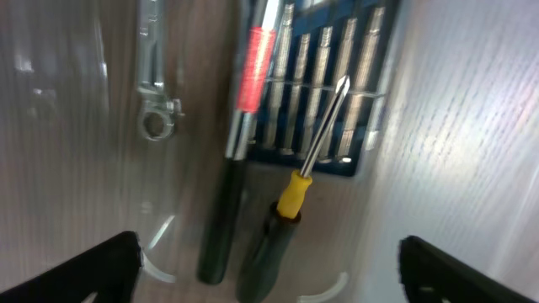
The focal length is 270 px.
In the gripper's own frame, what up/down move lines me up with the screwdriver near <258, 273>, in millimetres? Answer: down by 72
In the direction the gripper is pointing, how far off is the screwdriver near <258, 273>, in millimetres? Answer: 51
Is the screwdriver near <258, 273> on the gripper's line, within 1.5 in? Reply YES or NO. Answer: NO
